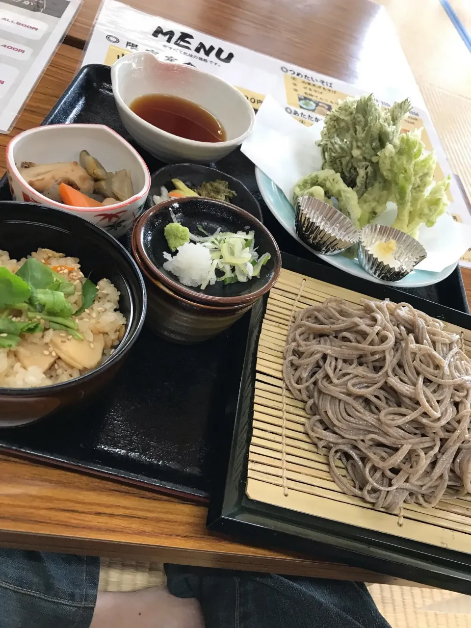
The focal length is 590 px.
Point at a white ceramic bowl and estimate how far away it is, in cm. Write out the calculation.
Position in the image: (183, 86)
Opposite edges: (111, 76), (246, 136)
Size in pixels = √((246 - 111)² + (136 - 76)²) = 148 px
True size ≈ 12.4 cm
Depth = focal length × true size / size in pixels = 590 × 12.4 / 148 = 49.4 cm
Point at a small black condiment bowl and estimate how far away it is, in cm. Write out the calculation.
Position in the image: (209, 223)
Opposite edges: (136, 223), (278, 274)
Size in pixels = √((278 - 136)² + (274 - 223)²) = 151 px
True size ≈ 9.7 cm
Depth = focal length × true size / size in pixels = 590 × 9.7 / 151 = 37.9 cm
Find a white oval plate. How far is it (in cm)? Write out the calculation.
Position in the image: (336, 260)
Opposite edges: (257, 183), (432, 284)
Size in pixels = √((432 - 257)² + (284 - 183)²) = 202 px
True size ≈ 16.9 cm
Depth = focal length × true size / size in pixels = 590 × 16.9 / 202 = 49.4 cm
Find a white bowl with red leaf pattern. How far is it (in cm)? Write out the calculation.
Position in the image: (70, 150)
Opposite edges: (10, 141), (147, 195)
Size in pixels = √((147 - 10)² + (195 - 141)²) = 147 px
True size ≈ 9.7 cm
Depth = focal length × true size / size in pixels = 590 × 9.7 / 147 = 38.9 cm
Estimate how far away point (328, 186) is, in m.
0.51
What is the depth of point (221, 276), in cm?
38.1
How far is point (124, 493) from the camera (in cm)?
32.5
